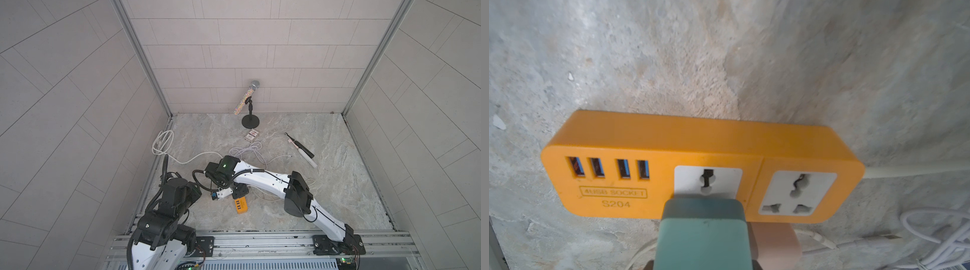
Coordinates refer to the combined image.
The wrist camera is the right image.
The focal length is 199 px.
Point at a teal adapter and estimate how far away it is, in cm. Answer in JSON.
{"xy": [702, 244], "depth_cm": 7.8}
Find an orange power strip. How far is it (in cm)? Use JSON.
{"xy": [702, 149], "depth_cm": 9.0}
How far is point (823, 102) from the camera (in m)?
0.11
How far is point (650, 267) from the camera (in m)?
0.09
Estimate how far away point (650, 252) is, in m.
0.20
